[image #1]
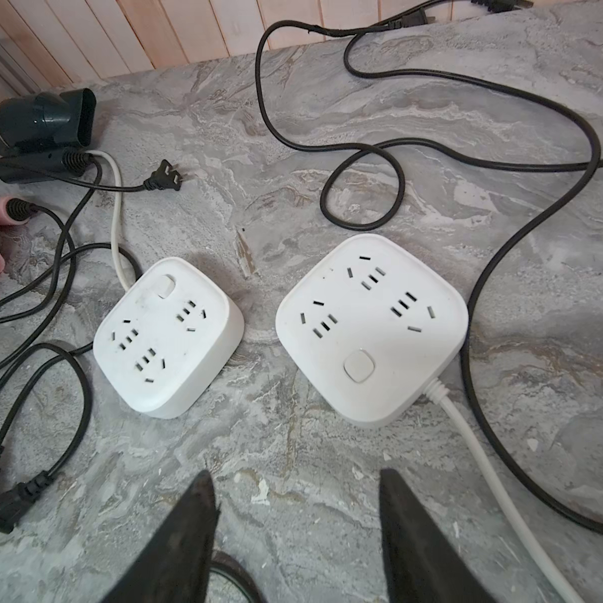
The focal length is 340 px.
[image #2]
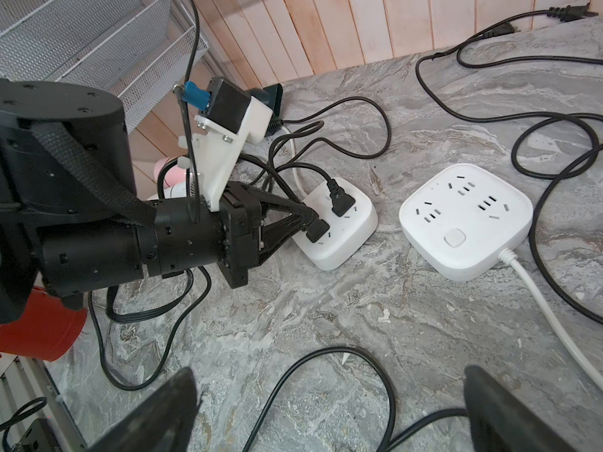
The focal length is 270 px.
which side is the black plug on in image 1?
Left.
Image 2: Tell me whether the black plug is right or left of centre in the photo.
Right.
